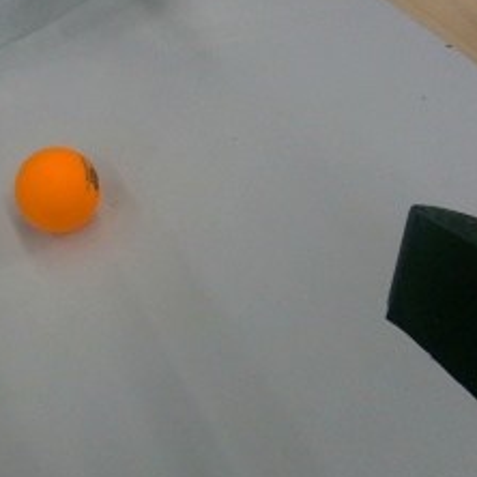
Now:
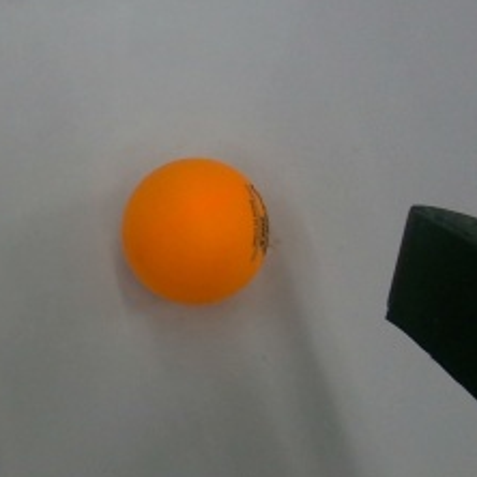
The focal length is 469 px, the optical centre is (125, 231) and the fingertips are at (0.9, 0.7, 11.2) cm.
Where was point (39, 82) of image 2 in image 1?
out of view
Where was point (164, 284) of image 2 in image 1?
[42, 216]
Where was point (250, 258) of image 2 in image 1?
[86, 189]
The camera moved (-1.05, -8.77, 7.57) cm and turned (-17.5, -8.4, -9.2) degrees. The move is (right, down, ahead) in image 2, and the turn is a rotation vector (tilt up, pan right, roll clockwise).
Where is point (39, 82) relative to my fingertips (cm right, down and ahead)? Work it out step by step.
Match in image 1: out of view, so can't triangulate
Estimated depth ≈ 16.8 cm
Right of the camera = (x - centre x) × depth / focal length = (39 - 125) × 16.8 / 469 = -3.1 cm
Down from the camera = (y - centre y) × depth / focal length = (82 - 231) × 16.8 / 469 = -5.3 cm
Offset = (right, down, depth) - fingertips = (-3.1, -5.3, 16.8) - (0.9, 0.7, 11.2) = (-4.0, -6.0, 5.6) cm
Between the fingers? no
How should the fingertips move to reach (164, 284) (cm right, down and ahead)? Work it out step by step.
Match in image 1: (42, 216)
Lens distortion: small
Corrected for the turn = (42, 216) rotated by (17.5, 8.4, 9.2) degrees = (124, 60)
Disparity in y = 60 - 284 = -224 px
Pixels from centre = 60 - 231 = -171 px
Depth = (focal length × move down - pixels from centre × move ahead) / disparity = (469 × (-8.77) - (-171) × 7.57) / (-224) = (-4113.13 - (-1294.47)) / (-224) = -2818.66 / (-224) = 12.6 cm
Right of the camera = (x - centre x) × depth / focal length = (164 - 125) × 12.6 / 469 = 1.0 cm
Down from the camera = (y - centre y) × depth / focal length = (284 - 231) × 12.6 / 469 = 1.4 cm
Offset = (right, down, depth) - fingertips = (1.0, 1.4, 12.6) - (0.9, 0.7, 11.2) = (0.1, 0.7, 1.4) cm
Between the fingers? maybe
